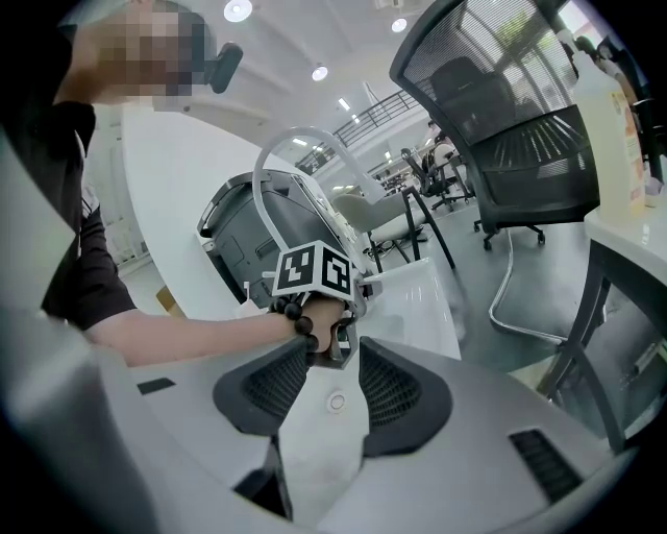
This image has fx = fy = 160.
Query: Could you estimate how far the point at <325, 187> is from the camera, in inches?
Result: approx. 217.1 inches
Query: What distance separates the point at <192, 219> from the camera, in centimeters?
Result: approx. 133.1 centimeters
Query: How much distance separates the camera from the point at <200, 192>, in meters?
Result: approx. 1.461 meters
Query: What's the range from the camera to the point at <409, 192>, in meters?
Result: approx. 0.725 meters
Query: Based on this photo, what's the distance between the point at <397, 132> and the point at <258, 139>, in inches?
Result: approx. 185.0 inches
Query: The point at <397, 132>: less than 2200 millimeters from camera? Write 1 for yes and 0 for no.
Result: 0
